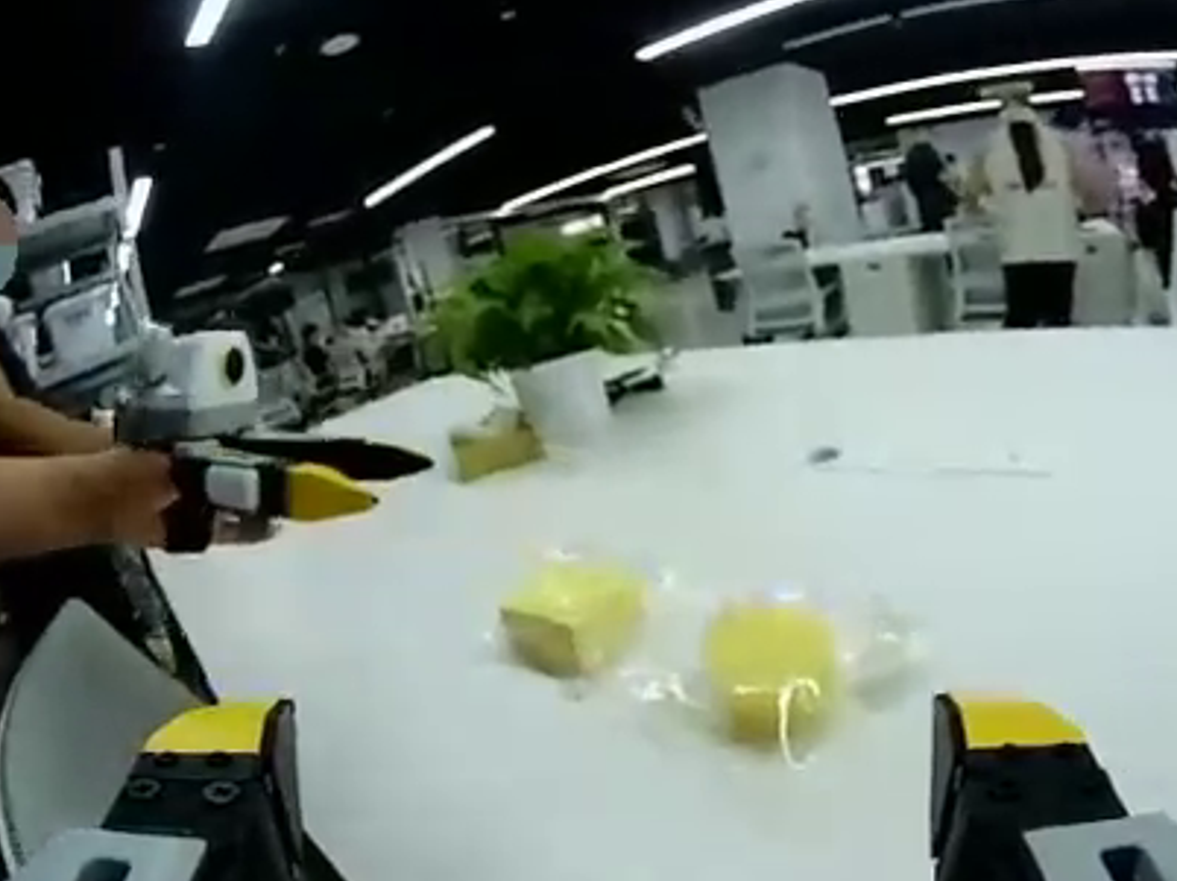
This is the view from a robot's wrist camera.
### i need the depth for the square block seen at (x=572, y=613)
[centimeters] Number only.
40.4

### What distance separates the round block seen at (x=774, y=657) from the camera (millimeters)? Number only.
318

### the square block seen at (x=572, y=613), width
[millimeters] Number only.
102

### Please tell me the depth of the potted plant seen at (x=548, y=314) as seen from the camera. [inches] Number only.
33.7

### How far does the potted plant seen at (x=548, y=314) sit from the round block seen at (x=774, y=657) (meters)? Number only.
0.637

